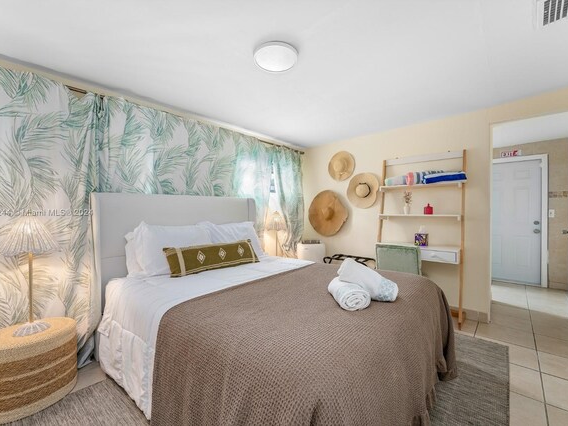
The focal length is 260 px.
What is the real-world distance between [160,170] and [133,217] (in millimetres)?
588

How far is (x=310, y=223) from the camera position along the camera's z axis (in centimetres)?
440

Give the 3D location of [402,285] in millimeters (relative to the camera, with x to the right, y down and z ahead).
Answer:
(820, 502, 1815)

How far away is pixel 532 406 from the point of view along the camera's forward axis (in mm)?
1657

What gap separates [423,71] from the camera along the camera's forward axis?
212cm

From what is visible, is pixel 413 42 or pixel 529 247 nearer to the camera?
pixel 413 42

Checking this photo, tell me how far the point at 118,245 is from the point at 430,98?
3219 mm

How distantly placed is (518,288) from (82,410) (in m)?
5.51

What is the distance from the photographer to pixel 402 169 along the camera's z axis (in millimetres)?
3457

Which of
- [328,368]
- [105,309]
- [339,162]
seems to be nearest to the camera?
[328,368]

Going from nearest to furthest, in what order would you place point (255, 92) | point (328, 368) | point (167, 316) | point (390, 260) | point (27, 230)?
point (328, 368), point (167, 316), point (27, 230), point (255, 92), point (390, 260)

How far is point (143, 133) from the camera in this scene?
2.55 metres

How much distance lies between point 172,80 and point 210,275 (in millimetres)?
1685

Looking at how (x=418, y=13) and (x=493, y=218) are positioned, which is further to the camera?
(x=493, y=218)

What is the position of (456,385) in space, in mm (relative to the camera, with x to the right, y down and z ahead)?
(1220, 1220, 1854)

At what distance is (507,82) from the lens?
7.61 ft

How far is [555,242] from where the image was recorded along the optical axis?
4.03 m

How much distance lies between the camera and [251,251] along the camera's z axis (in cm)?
267

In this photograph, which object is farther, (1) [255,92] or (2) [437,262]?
(2) [437,262]

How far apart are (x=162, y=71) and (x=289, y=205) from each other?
8.16 feet

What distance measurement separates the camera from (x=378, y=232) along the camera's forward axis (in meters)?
3.58

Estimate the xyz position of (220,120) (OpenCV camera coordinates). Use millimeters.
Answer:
(-763, -1112, 3161)

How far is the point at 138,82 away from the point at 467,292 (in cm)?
401
